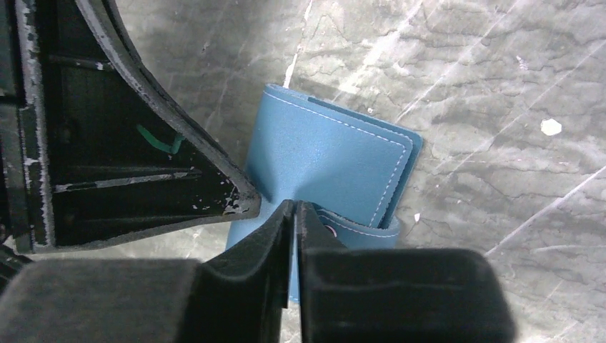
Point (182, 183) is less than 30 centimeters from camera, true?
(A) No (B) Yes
(B)
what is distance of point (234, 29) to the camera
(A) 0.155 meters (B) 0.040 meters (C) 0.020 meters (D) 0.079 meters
(A)
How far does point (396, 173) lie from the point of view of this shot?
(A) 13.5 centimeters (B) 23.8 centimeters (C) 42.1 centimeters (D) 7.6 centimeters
(A)
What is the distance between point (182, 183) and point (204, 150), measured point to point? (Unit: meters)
0.016 meters
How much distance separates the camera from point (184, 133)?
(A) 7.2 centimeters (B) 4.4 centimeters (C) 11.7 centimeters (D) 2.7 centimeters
(C)
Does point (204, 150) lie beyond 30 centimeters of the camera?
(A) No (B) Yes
(A)
